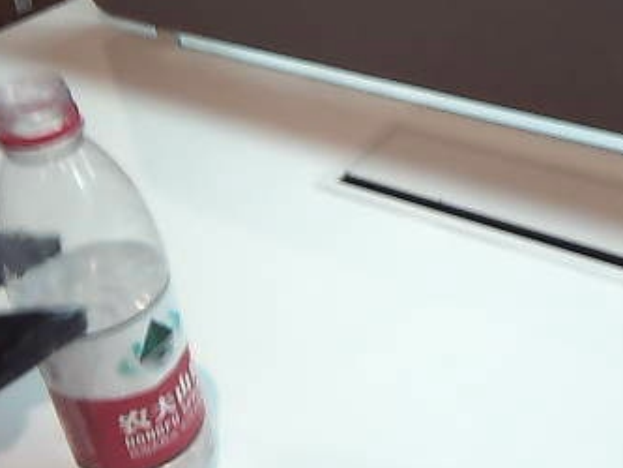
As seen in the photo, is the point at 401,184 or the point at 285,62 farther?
the point at 285,62

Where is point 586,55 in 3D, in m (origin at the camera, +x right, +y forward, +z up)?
(0.208, 0.624, 0.136)

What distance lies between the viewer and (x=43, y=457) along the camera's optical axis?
0.480 meters

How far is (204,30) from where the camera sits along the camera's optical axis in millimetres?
878

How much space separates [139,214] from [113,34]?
660mm

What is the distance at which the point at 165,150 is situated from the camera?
74.1cm

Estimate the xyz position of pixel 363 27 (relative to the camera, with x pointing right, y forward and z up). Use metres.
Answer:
(0.046, 0.744, 0.182)

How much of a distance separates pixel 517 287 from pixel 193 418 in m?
0.238

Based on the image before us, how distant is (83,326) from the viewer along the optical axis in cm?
34.5

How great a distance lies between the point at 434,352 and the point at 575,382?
3.31 inches

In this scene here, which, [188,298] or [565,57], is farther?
[565,57]

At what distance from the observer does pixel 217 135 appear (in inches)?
29.66

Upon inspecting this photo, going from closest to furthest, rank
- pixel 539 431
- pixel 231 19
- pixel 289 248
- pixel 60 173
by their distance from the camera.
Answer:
pixel 60 173 → pixel 539 431 → pixel 289 248 → pixel 231 19

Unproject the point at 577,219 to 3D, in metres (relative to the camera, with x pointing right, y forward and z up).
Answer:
(0.191, 0.598, 0.010)

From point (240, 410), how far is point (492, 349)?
5.96 inches

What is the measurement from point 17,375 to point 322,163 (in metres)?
0.396

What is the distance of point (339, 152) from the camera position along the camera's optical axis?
0.709 m

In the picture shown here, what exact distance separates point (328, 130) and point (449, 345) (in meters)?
0.287

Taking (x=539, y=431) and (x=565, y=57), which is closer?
(x=539, y=431)

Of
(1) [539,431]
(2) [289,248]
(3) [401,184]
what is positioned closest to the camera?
(1) [539,431]

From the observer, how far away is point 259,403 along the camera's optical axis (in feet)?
1.614

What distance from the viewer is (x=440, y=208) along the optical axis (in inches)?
24.72

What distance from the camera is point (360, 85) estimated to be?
2.627ft
